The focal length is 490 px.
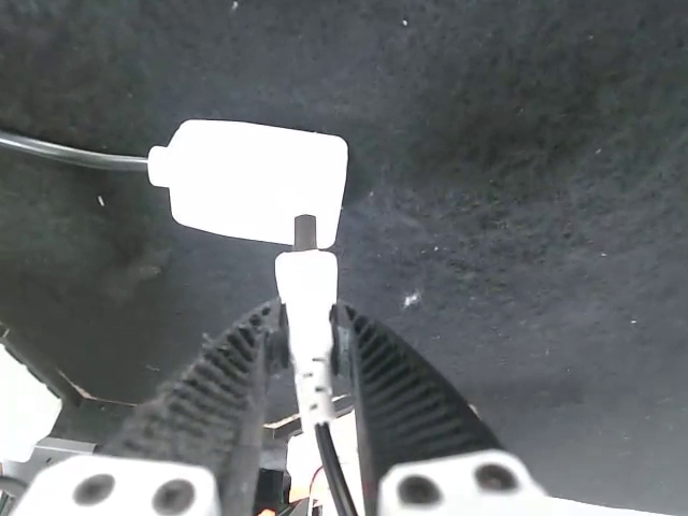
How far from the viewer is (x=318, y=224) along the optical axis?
0.461ft

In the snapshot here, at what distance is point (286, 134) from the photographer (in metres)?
0.138

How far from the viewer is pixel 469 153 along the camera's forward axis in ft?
0.473

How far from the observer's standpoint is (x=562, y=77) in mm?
128

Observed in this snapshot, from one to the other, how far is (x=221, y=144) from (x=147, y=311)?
0.299 feet

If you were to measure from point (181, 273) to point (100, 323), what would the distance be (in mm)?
48

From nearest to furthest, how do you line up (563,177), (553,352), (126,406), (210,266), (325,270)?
(325,270) → (563,177) → (210,266) → (553,352) → (126,406)

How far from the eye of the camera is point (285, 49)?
0.409 feet

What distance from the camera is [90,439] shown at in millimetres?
264

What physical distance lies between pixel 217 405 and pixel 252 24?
89 millimetres

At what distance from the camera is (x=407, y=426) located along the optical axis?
0.089 meters

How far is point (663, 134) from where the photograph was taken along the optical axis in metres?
0.139

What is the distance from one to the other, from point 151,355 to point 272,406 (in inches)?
2.55

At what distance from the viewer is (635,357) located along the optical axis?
21.1 cm

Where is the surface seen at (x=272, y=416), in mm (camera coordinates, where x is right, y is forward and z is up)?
(-33, 249, -84)

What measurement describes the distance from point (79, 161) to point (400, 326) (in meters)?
0.129

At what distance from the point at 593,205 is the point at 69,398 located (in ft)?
0.799

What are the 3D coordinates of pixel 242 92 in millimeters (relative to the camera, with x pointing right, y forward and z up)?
(-26, 133, 43)

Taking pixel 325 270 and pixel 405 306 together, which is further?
pixel 405 306

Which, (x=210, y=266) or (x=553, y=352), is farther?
(x=553, y=352)

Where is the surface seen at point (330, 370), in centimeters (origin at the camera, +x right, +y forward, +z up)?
(-0.2, 12.8, -3.1)

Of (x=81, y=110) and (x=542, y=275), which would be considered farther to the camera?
(x=542, y=275)

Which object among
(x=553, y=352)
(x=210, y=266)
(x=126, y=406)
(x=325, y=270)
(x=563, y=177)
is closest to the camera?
(x=325, y=270)
